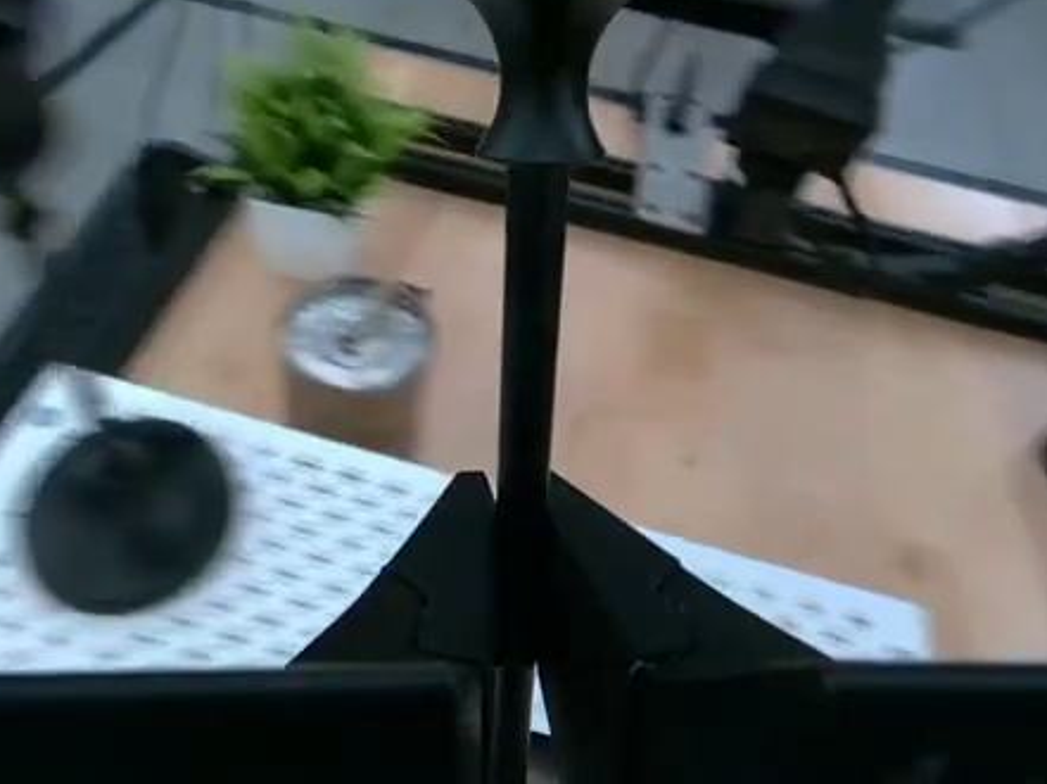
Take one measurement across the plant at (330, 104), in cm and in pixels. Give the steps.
Physical size ~ 10.1 cm
Endpoints: (293, 204), (357, 36)
Size in pixels = sqrt((357 - 293)**2 + (204 - 36)**2) = 180 px
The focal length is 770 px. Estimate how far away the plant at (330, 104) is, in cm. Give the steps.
Depth = focal length * physical size / size in pixels = 770 * 10.1 / 180 = 43.2 cm
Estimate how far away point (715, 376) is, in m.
0.501
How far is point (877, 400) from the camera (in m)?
0.503
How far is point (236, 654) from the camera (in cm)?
22.6
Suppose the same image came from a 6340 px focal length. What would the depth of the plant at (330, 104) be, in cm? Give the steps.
Depth = focal length * physical size / size in pixels = 6340 * 10.1 / 180 = 355.7 cm
